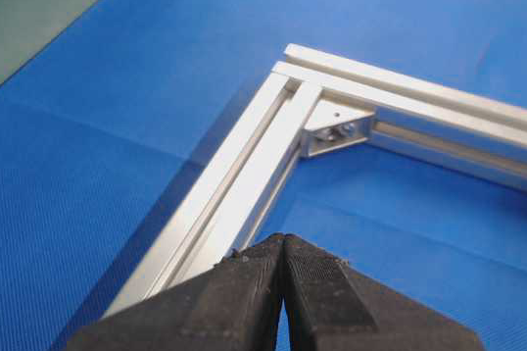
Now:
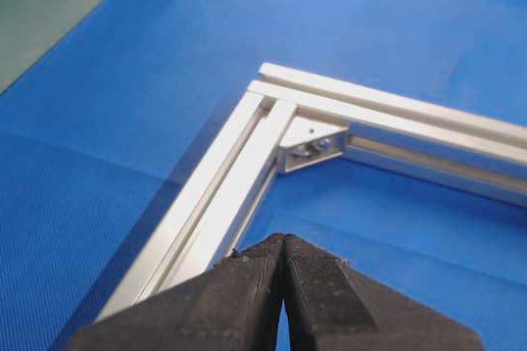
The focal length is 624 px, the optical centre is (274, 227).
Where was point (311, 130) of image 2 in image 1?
[337, 114]
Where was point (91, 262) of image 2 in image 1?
[110, 241]
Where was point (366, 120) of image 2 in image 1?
[392, 105]
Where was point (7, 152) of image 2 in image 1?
[26, 127]
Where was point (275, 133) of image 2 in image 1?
[300, 117]
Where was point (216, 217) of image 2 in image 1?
[239, 200]
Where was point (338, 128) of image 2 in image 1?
[364, 113]
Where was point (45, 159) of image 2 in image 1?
[64, 135]
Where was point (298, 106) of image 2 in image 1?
[323, 89]
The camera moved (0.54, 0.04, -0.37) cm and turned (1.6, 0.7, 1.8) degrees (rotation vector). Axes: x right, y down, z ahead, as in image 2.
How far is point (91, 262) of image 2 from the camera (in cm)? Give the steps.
In image 1: (110, 241)
Lens distortion: small
With the camera's turn undone = (110, 241) rotated by (-1.6, -0.7, -1.8) degrees = (102, 264)
Disparity in x = 102 − 91 = 11 px
Pixels from centre = 102 − 274 = -172 px
Depth = (focal length × move right − pixels from centre × move ahead) / disparity = (624 × 0.54 − (-172) × (-0.37)) / 11 = (336.96 − 63.64) / 11 = 273.32 / 11 = 24.8 cm
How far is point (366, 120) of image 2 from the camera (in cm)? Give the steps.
In image 1: (392, 105)
Lens distortion: small
With the camera's turn undone = (392, 105) rotated by (-1.6, -0.7, -1.8) degrees = (380, 120)
Disparity in x = 380 − 366 = 14 px
Pixels from centre = 380 − 274 = 106 px
Depth = (focal length × move right − pixels from centre × move ahead) / disparity = (624 × 0.54 − 106 × (-0.37)) / 14 = (336.96 − (-39.22)) / 14 = 376.18 / 14 = 26.9 cm
